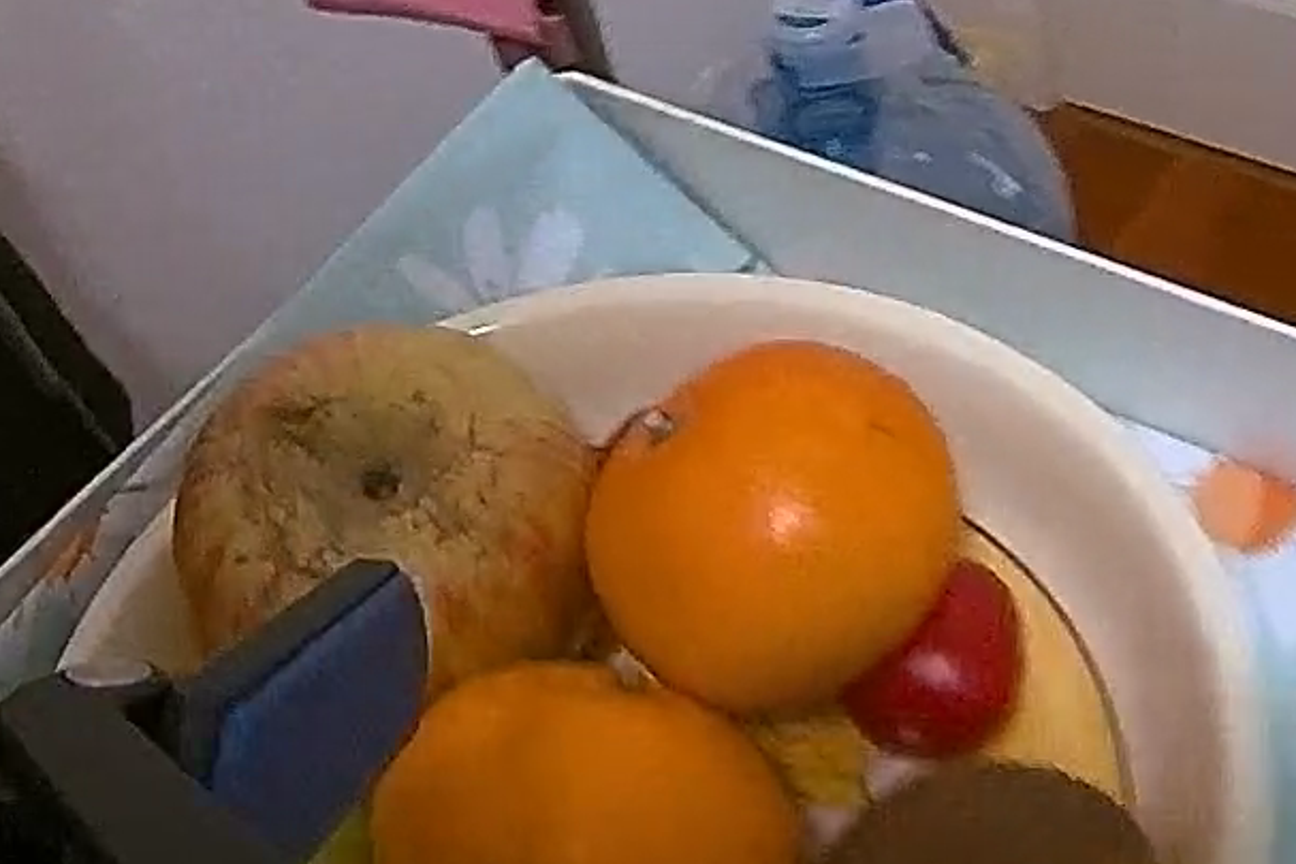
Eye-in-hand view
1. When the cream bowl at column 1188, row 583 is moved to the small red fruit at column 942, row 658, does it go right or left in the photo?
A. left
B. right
A
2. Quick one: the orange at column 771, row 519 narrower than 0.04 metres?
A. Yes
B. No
B
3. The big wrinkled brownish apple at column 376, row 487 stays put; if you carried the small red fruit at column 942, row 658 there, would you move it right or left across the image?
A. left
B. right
A
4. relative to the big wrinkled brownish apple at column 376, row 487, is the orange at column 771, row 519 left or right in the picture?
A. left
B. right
B
